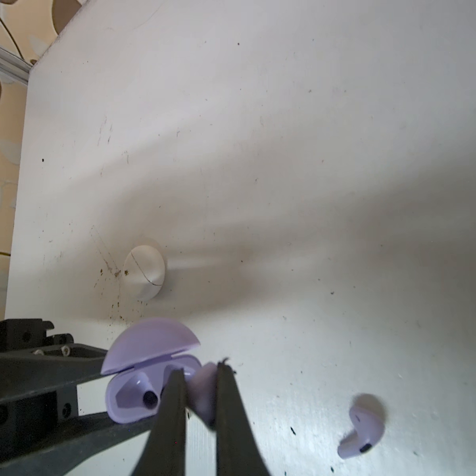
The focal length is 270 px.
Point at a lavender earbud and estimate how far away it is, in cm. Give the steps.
Position in the image: (365, 435)
Endpoints: (356, 455), (369, 411)
Span in the image = √((369 - 356)² + (455 - 411)²) = 46 px
Actual span ≈ 2.3 cm
Distance = focal length × actual span / span in the image = 270 × 2.3 / 46 = 13.5 cm
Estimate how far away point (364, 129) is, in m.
0.170
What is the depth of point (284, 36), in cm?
21.4
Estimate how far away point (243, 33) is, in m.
0.241
